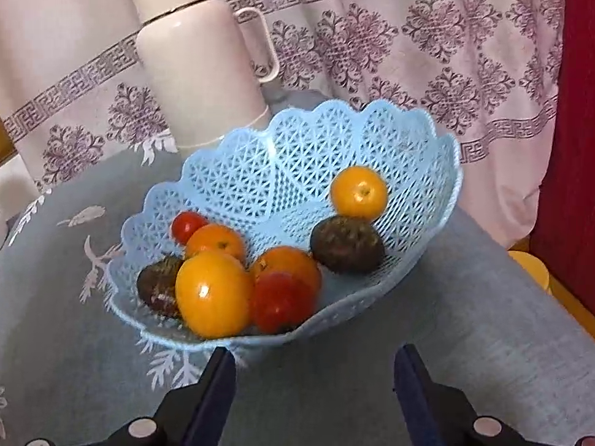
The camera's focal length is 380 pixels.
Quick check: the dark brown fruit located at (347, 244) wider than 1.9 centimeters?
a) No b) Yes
b) Yes
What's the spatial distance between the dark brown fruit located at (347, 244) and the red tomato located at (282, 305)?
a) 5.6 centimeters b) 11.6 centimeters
a) 5.6 centimeters
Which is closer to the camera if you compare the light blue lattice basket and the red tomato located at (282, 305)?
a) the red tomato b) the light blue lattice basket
a) the red tomato
